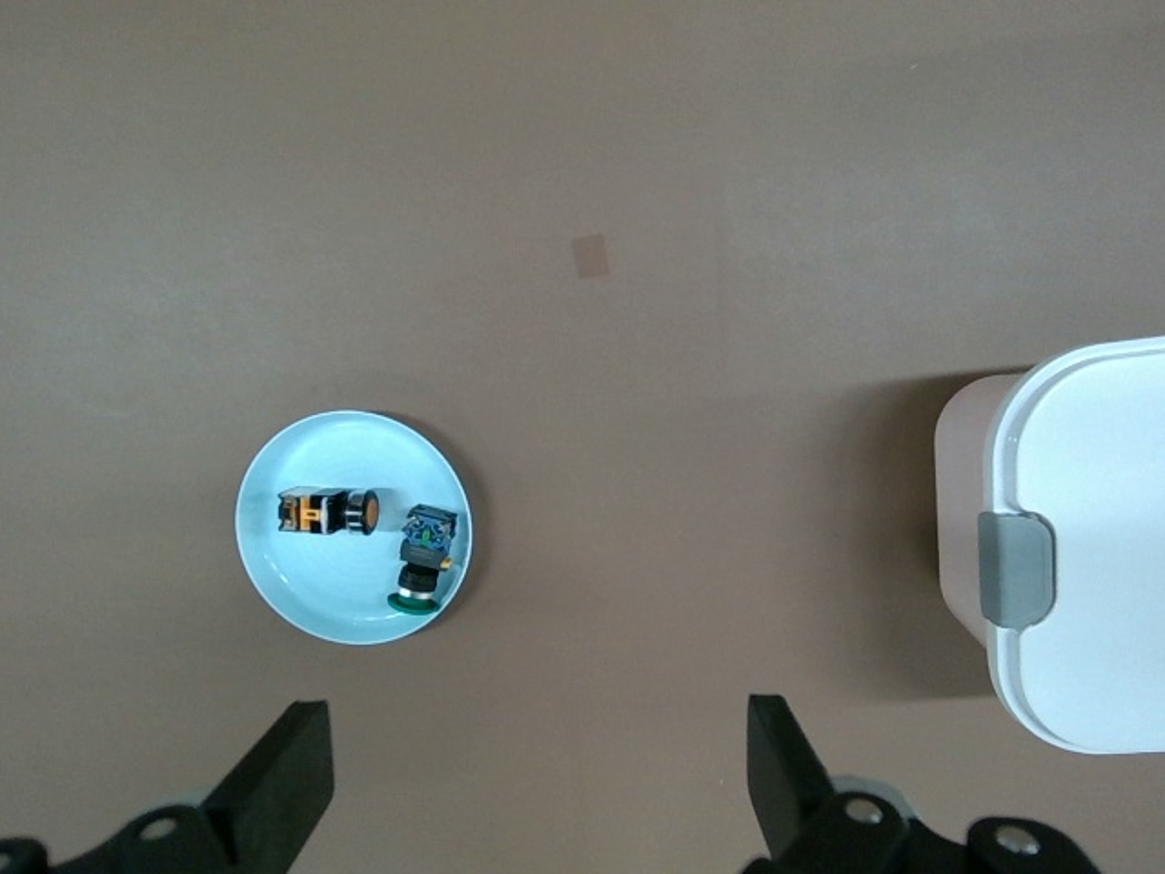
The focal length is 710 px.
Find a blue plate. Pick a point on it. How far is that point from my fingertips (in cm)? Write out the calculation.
Where the fingertips would meet: at (544, 711), depth ≈ 16.4 cm
Blue plate: at (330, 583), depth ≈ 56.3 cm
Ahead = object depth − fingertip depth = 56.3 − 16.4 = 39.9 cm
Right of the fingertips ≈ -19.6 cm
Down from the fingertips ≈ 4.9 cm
Straight-line distance = √(ahead² + right² + down²) = √(39.9² + (-19.6)² + 4.9²) = 44.7 cm
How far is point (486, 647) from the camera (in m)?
0.57
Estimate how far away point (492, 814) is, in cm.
58.6
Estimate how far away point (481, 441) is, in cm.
54.7
